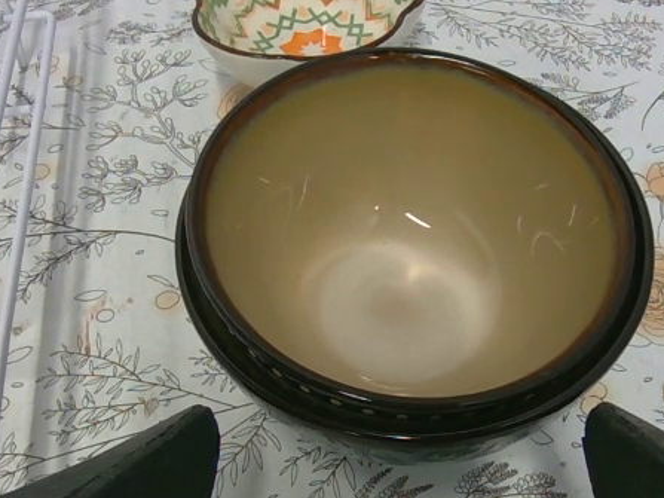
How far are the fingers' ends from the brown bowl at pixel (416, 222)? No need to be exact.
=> about 0.09 m
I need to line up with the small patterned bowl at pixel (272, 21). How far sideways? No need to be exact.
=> left: 0.06 m
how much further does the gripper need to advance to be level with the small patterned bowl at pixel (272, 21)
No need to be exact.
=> about 0.22 m
